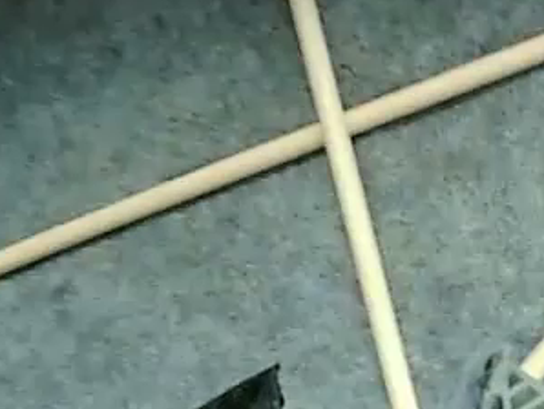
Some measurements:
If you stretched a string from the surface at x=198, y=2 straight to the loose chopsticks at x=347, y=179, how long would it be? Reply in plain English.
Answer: Just about 0.058 metres.
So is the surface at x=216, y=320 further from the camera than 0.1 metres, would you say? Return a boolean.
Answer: true
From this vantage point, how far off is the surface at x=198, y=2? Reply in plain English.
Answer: I'd say 0.202 metres.
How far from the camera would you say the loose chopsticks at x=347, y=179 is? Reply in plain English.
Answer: 0.180 metres or so.
